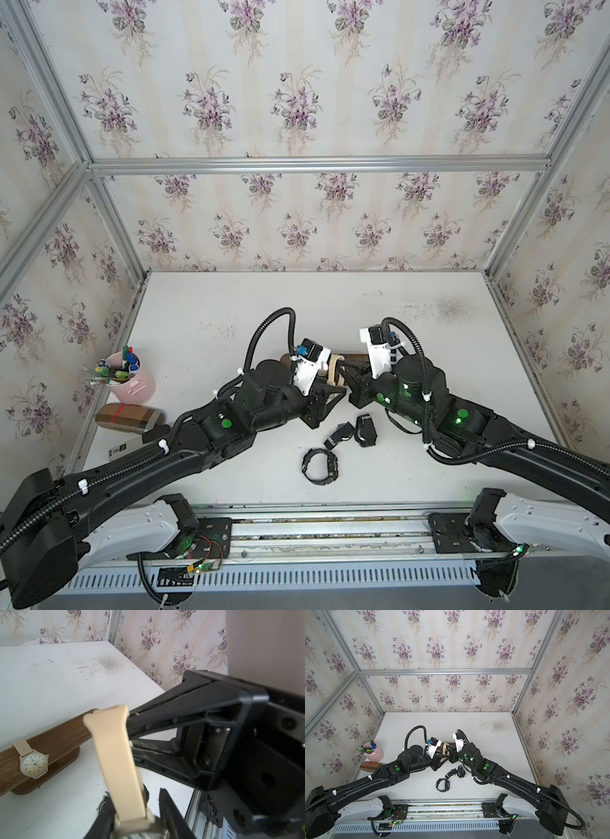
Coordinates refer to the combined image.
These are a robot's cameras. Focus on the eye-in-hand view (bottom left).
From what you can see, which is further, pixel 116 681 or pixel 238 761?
pixel 116 681

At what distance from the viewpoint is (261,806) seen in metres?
0.072

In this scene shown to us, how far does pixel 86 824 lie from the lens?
0.230m

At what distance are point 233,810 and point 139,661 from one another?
75.8cm

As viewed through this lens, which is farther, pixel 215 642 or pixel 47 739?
pixel 215 642

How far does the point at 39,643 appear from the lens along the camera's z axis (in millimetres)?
455

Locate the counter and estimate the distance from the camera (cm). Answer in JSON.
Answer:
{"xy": [18, 679], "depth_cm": 31.6}

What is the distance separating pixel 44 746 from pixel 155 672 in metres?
0.626

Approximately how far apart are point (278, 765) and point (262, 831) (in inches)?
1.47

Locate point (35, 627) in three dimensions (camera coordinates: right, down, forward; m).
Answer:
(-0.425, -0.329, 0.420)

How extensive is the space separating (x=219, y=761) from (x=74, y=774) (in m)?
0.289

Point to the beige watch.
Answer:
(117, 759)

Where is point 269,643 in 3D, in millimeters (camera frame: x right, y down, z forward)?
(58, -38, 70)

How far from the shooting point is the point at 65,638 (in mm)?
529

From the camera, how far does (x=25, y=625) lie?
0.392 metres

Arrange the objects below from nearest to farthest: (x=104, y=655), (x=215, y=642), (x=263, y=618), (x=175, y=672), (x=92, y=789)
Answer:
(x=263, y=618) < (x=92, y=789) < (x=215, y=642) < (x=104, y=655) < (x=175, y=672)

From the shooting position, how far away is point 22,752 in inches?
6.48

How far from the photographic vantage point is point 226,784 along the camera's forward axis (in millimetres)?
82

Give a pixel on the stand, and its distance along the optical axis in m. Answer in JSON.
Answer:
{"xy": [54, 738], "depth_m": 0.204}

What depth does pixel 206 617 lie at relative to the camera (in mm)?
517
